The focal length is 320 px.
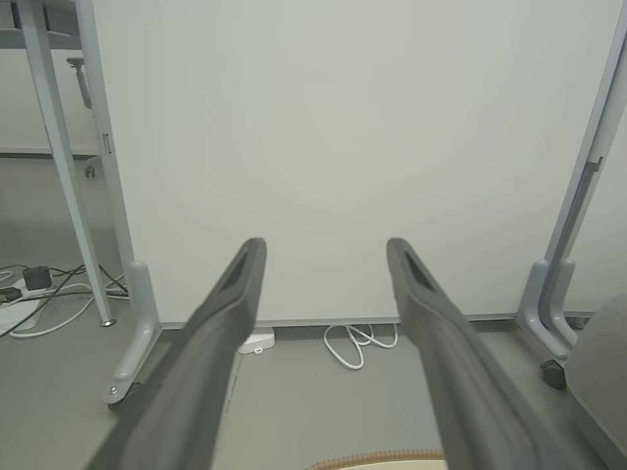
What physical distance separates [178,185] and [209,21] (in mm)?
301

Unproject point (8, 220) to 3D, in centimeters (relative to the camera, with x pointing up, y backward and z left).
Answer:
(6.8, -151.4, 141.7)

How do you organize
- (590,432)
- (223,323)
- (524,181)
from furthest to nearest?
(524,181) → (590,432) → (223,323)

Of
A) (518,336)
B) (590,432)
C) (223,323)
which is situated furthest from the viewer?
(518,336)

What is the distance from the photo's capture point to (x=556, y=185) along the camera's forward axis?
0.668 meters

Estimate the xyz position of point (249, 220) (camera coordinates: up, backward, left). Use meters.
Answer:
(0.031, -0.678, 0.132)

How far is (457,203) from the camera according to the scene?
26.69 inches

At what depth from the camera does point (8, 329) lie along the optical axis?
837 mm

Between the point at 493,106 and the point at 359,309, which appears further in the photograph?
the point at 359,309

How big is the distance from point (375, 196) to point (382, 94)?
0.201m

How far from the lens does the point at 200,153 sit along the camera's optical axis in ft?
2.030

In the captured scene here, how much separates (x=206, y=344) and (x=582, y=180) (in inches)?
35.13

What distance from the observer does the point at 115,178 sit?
63.5cm

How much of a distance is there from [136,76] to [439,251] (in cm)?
70.5

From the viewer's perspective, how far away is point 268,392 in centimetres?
69.3

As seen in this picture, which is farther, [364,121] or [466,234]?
[466,234]

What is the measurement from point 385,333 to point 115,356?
669 mm

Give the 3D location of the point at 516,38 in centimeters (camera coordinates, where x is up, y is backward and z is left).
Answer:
(36.9, -54.5, -37.8)

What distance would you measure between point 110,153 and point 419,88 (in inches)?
23.53

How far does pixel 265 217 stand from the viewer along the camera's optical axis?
0.677 meters

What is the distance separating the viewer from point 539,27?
1.763ft

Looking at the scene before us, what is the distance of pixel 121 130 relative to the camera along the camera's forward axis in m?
0.598

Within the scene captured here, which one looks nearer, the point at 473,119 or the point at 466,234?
the point at 473,119
